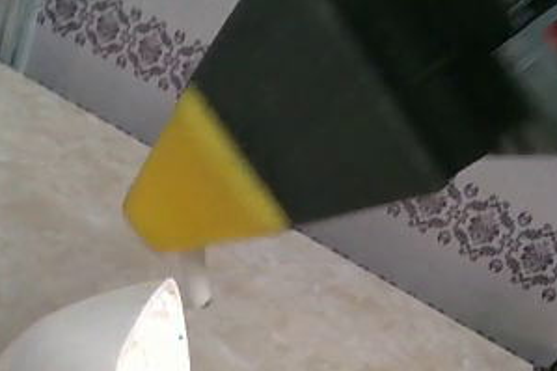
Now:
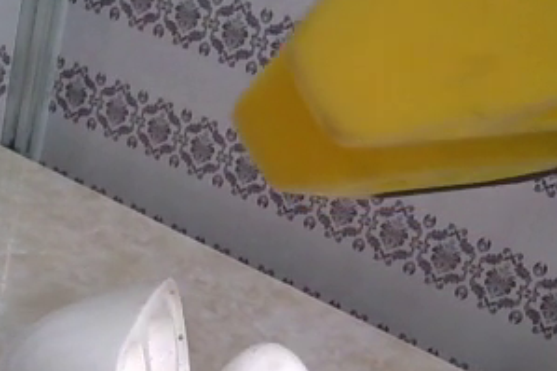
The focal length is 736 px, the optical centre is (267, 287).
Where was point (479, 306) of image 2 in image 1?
[461, 252]
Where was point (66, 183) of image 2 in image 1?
[51, 97]
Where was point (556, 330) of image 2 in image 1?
[534, 281]
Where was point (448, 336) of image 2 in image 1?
[426, 281]
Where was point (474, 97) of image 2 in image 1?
moved
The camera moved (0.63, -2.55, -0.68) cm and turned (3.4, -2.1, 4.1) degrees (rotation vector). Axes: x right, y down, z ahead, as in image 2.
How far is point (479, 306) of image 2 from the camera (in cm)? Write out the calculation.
Match in image 1: (461, 252)
Lens distortion: small
With the camera's turn undone = (461, 252) rotated by (-3.4, 2.1, -4.1) degrees = (488, 281)
Parallax in y = 281 - 306 = -25 px
Pixels from centre = 281 - 287 = -6 px
Depth = (focal length * move down - pixels from centre * move ahead) / parallax = (736 * (-2.55) - (-6) * (-0.68)) / (-25) = (-1876.8 - 4.08) / (-25) = -1880.88 / (-25) = 75.2 cm
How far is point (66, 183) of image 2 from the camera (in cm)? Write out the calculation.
Match in image 1: (51, 97)
Lens distortion: small
With the camera's turn undone = (51, 97) rotated by (-3.4, 2.1, -4.1) degrees = (71, 159)
Parallax in y = 159 - 183 = -24 px
Pixels from centre = 159 - 287 = -128 px
Depth = (focal length * move down - pixels from centre * move ahead) / parallax = (736 * (-2.55) - (-128) * (-0.68)) / (-24) = (-1876.8 - 87.04) / (-24) = -1963.84 / (-24) = 81.8 cm
